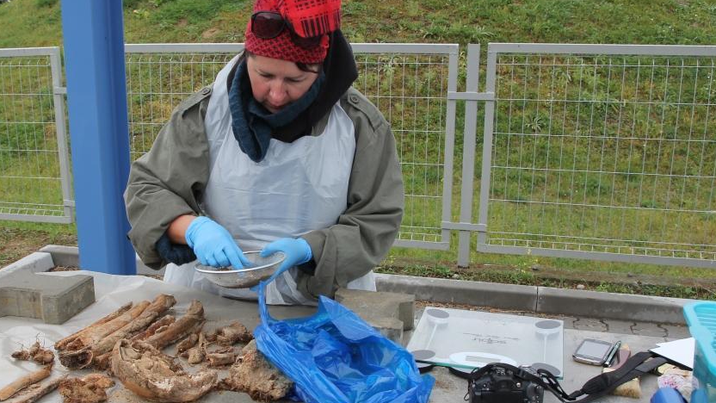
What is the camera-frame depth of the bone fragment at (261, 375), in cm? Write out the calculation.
Edge pixels: (241, 349), (285, 398)
Real size across the line of sight ≈ 16.4 cm
Size in the image = √((285 − 241)² + (398 − 349)²) = 66 px
Focal length ≈ 740 px
Depth = focal length × real size ÷ size in the image = 740 × 16.4 ÷ 66 = 183.9 cm
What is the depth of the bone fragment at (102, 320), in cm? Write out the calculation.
Edge pixels: (54, 348), (133, 305)
Real size across the line of sight ≈ 27.1 cm
Size in the image = √((133 − 54)² + (348 − 305)²) = 90 px
Depth = focal length × real size ÷ size in the image = 740 × 27.1 ÷ 90 = 222.8 cm
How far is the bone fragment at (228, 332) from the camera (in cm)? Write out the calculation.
Edge pixels: (205, 338), (250, 331)
Real size across the line of sight ≈ 13.3 cm
Size in the image = √((250 − 205)² + (338 − 331)²) = 46 px
Depth = focal length × real size ÷ size in the image = 740 × 13.3 ÷ 46 = 214.0 cm
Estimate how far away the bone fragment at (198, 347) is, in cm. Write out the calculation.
Edge pixels: (201, 332), (193, 365)
Real size across the line of sight ≈ 9.4 cm
Size in the image = √((201 − 193)² + (365 − 332)²) = 34 px
Depth = focal length × real size ÷ size in the image = 740 × 9.4 ÷ 34 = 204.6 cm
